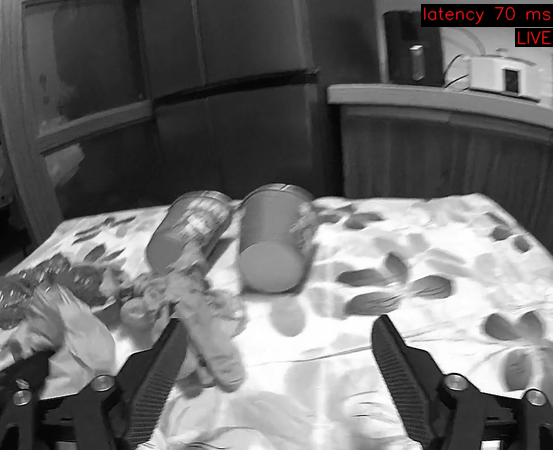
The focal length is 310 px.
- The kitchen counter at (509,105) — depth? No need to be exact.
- about 539 millimeters
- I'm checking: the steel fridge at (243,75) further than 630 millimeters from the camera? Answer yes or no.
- yes
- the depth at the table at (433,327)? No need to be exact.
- about 184 millimeters
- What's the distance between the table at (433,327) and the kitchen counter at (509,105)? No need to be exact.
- about 681 millimeters
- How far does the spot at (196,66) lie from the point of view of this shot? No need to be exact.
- about 884 millimeters
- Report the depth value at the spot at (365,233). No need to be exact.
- about 324 millimeters
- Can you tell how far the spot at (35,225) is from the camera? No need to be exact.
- about 828 millimeters
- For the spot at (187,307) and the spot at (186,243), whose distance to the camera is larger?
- the spot at (186,243)
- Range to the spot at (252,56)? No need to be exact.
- about 761 millimeters
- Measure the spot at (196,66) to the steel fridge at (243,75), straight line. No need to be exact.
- about 203 millimeters
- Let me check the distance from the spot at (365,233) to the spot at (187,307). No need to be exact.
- about 212 millimeters
